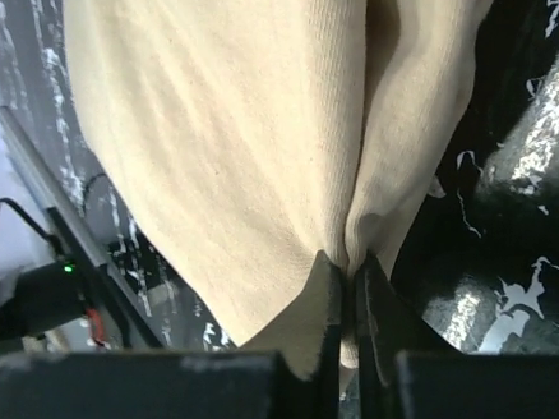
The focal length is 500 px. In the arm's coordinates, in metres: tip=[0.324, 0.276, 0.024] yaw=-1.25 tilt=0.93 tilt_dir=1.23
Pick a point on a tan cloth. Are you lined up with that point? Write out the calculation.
Tan cloth: pixel (269, 40)
Going straight down, the gripper lands at: (384, 248)
Error right in the picture ~ -0.021 m
Error up in the picture ~ 0.063 m
Picture right, in the arm's axes = (cos(yaw), sin(yaw)) = (cos(-1.25), sin(-1.25)) = (0.315, -0.949)
Picture up, in the arm's axes = (-sin(yaw), cos(yaw)) = (0.949, 0.315)
Move = error right * picture right + error up * picture up = -0.021 * (0.315, -0.949) + 0.063 * (0.949, 0.315) = (0.053, 0.040) m
Goal = tip + move = (0.324, 0.276) + (0.053, 0.040) = (0.377, 0.316) m
Length of the move = sqrt(0.053**2 + 0.040**2) = 0.066 m
Lined up (within 0.02 m)? 0.066 >= 0.02, so no
